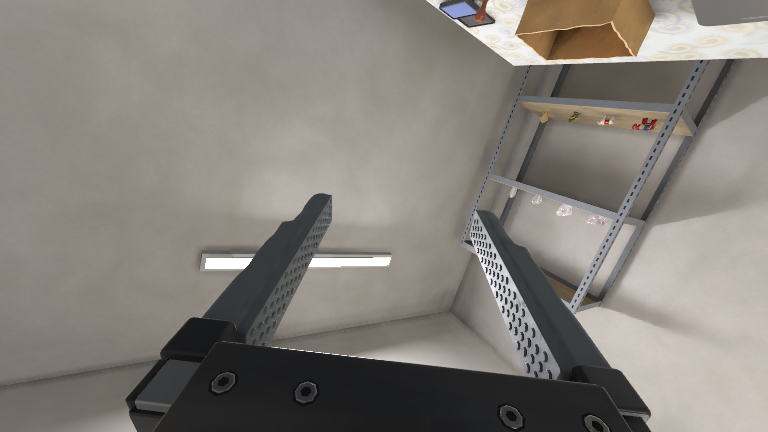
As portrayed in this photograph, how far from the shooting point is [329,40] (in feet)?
4.627

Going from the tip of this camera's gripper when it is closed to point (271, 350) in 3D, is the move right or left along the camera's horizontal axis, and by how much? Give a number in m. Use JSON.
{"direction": "left", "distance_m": 0.033}

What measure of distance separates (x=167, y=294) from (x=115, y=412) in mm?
503

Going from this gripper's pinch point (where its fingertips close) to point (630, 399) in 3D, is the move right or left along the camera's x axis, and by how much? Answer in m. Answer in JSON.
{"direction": "right", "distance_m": 0.046}

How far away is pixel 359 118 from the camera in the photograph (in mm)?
1643

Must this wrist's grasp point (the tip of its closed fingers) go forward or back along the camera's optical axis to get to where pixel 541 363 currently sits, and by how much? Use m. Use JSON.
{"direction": "back", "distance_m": 0.085}

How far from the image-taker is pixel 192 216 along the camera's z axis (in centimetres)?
137.4

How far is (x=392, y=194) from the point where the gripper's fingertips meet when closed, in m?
1.815

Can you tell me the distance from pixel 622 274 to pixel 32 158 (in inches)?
116.26

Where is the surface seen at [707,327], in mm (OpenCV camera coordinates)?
(1729, 596, 1549)

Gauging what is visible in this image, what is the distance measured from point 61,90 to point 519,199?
2.693m

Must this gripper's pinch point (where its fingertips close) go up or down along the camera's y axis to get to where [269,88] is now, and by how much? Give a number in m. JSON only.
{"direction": "up", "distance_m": 0.593}

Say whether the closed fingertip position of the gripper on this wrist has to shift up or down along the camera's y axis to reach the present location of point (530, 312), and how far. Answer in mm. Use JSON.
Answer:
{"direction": "down", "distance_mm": 31}

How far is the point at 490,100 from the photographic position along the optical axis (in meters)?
2.145

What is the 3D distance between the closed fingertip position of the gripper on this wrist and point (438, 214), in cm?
217.7

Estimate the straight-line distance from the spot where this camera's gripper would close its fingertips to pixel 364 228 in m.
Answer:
1.795

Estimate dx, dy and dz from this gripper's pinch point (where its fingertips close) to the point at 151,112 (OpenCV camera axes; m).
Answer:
(-0.940, -0.413, 0.991)

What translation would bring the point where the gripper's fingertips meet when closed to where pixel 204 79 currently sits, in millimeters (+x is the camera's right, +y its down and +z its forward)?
(-759, -569, 1041)

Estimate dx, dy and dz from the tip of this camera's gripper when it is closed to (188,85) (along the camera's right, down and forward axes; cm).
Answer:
(-81.2, -53.5, 102.1)

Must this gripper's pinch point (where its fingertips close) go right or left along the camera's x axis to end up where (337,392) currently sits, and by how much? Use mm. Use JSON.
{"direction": "left", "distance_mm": 19}
